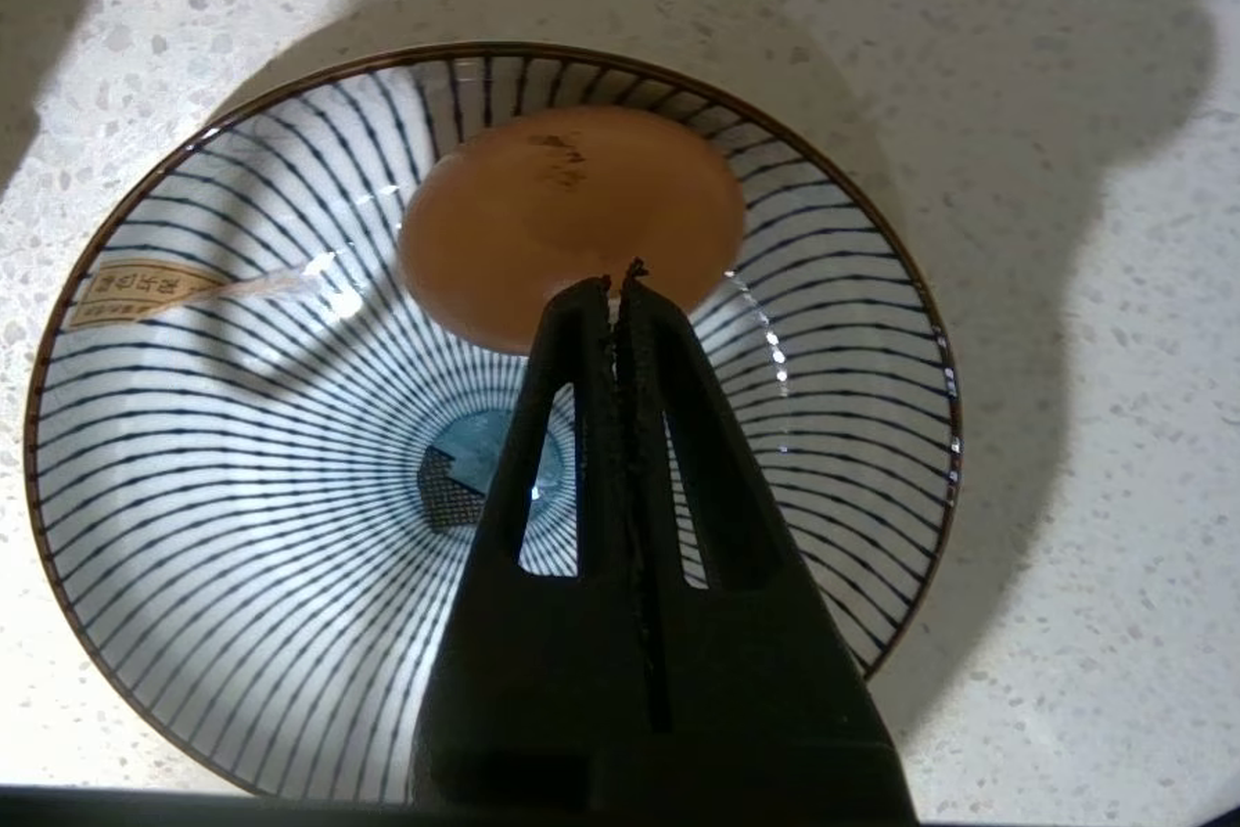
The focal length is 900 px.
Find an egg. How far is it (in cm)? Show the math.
Pixel: (571, 220)
Opposite edges: (400, 264), (738, 180)
Apparent span = sqrt((738 - 400)^2 + (264 - 180)^2) = 348 px
Physical span: about 5.6 cm
Distance from the camera = focal length * physical span / apparent span = 900 * 5.6 / 348 = 14.5 cm
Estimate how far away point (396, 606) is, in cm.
21.5
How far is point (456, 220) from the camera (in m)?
0.14
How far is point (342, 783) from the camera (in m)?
0.21
